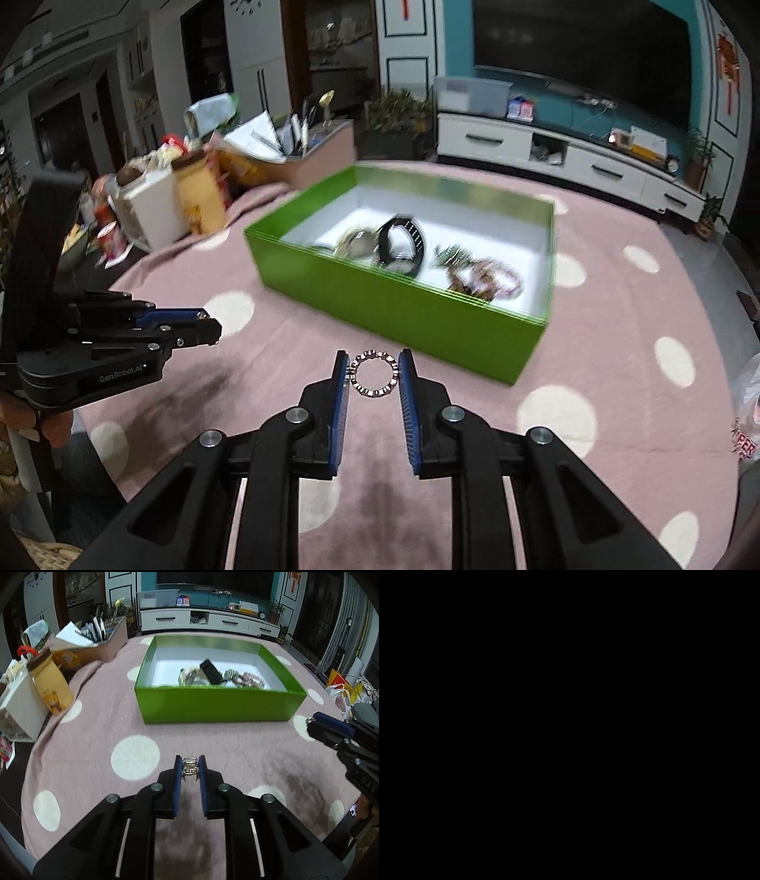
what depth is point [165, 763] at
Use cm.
Its depth is about 18.4cm.
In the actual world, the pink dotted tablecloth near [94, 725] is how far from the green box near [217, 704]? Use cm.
It's about 20.4cm.
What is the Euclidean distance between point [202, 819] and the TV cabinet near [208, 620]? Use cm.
Estimated: 195.5cm.
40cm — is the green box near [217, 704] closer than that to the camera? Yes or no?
Yes
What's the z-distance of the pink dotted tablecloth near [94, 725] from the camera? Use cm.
Maybe 21.2cm.
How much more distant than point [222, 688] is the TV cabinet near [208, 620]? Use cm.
132.4cm.
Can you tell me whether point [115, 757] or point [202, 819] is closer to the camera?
Point [202, 819], by the look of it.
